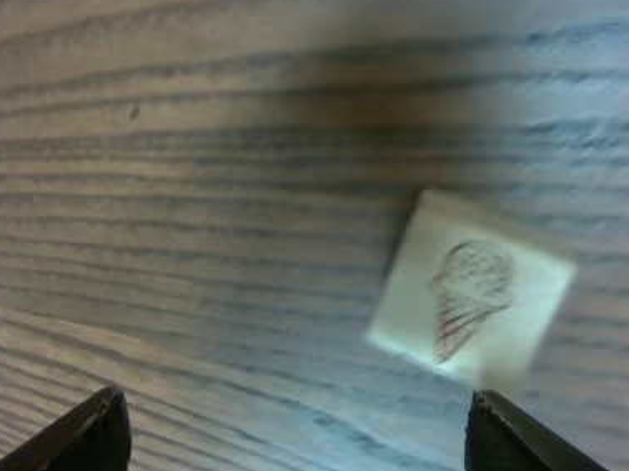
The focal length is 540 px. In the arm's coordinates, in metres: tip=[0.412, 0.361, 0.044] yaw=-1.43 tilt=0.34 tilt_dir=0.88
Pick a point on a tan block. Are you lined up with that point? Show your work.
Tan block: pixel (478, 278)
Where the gripper would land: (338, 323)
Offset right in the image ~ 0.031 m
Offset up in the image ~ 0.024 m
Image right, in the arm's axes = (cos(yaw), sin(yaw)) = (cos(-1.43), sin(-1.43)) = (0.140, -0.990)
Image up, in the arm's axes = (-sin(yaw), cos(yaw)) = (0.990, 0.140)
Move = offset right * image right + offset up * image up = 0.031 * (0.140, -0.990) + 0.024 * (0.990, 0.140) = (0.028, -0.027) m
Target = tip + move = (0.412, 0.361) + (0.028, -0.027) = (0.440, 0.334) m
Distance to move = sqrt(0.028**2 + (-0.027)**2) = 0.039 m
Lined up (within 0.02 m)? 0.039 >= 0.02, so no
